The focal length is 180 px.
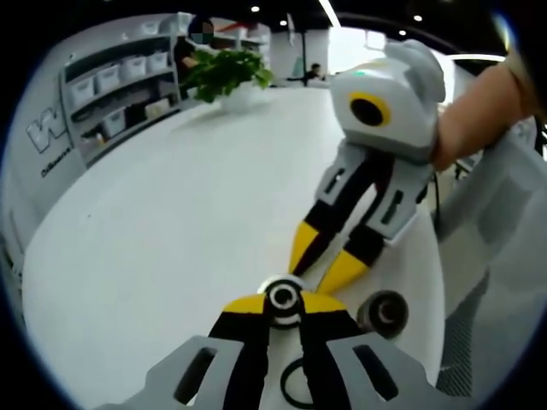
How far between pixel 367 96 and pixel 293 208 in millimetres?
153

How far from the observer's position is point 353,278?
0.362ft

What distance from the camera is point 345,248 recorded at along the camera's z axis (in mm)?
118

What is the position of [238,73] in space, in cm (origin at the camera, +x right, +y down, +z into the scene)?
(-15.0, -49.1, 50.4)

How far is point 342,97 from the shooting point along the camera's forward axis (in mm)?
93

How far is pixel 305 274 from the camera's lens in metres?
0.153

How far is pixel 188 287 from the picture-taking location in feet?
0.473

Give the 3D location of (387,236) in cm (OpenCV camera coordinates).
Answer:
(7.0, 1.7, 10.3)

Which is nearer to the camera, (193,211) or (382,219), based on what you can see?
(382,219)

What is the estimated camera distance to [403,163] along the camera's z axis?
107 mm

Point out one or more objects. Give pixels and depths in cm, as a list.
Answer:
- wheel (282, 297): 12.3 cm

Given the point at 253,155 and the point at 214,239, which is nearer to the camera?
the point at 214,239

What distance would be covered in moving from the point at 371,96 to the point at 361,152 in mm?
61

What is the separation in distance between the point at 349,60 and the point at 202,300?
201.07 inches

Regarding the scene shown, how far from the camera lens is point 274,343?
0.109 m

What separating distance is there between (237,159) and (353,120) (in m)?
0.253

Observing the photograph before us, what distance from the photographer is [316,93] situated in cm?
104.7

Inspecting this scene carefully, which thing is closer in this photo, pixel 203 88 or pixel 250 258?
pixel 250 258
